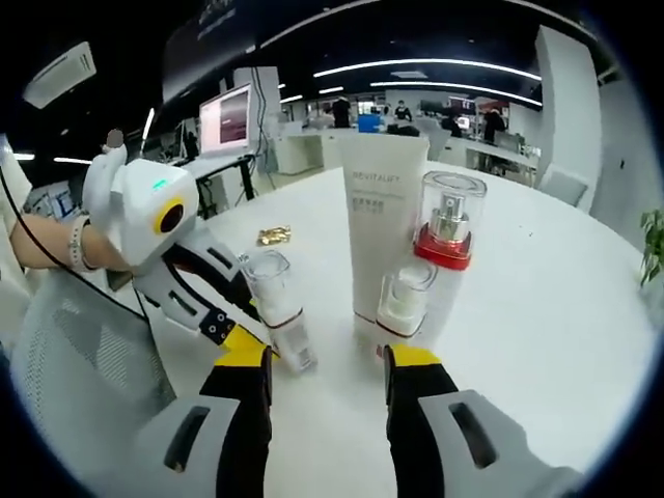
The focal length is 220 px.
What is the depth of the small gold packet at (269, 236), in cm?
42.1
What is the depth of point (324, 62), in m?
3.75
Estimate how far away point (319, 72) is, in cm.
399.6
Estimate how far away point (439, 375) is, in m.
0.07
